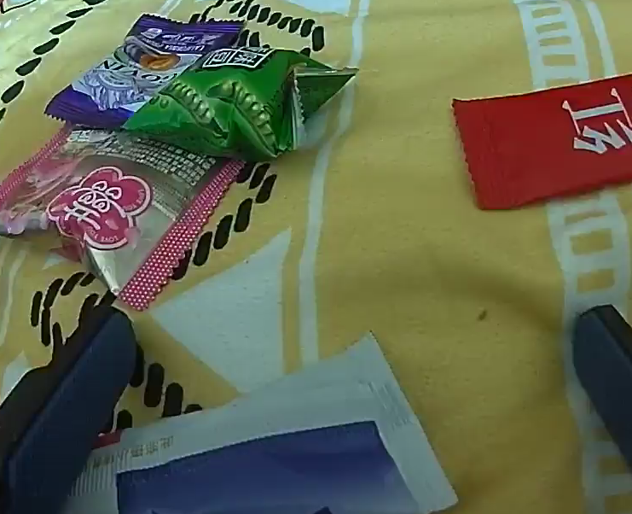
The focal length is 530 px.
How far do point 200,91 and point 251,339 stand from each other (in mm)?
68

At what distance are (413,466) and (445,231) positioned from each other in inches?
2.10

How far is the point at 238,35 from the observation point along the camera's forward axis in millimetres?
192

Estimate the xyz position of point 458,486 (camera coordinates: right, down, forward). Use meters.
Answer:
(0.024, 0.041, 0.084)

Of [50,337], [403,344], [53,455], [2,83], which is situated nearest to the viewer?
[53,455]

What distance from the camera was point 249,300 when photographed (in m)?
0.119

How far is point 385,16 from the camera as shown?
0.172 meters

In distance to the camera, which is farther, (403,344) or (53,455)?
(403,344)

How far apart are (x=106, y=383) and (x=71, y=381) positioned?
1.4 centimetres

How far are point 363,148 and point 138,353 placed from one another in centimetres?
7.7

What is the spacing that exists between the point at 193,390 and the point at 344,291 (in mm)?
39

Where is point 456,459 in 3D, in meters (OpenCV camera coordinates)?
(0.024, 0.037, 0.087)

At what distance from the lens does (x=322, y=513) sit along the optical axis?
0.079m

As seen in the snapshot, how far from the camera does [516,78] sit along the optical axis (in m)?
0.134

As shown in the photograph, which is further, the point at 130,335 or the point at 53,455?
the point at 130,335

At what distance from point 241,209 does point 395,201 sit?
0.131 feet

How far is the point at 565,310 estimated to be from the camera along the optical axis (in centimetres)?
9.6

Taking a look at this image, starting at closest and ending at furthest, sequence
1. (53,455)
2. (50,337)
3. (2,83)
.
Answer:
(53,455), (50,337), (2,83)

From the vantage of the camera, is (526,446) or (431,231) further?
(431,231)

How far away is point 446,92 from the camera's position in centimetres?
13.9

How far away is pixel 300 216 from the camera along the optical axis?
0.419 feet

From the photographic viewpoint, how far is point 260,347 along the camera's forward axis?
11.1 cm

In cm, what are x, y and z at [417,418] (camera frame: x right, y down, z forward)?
(1.8, 3.1, 9.4)
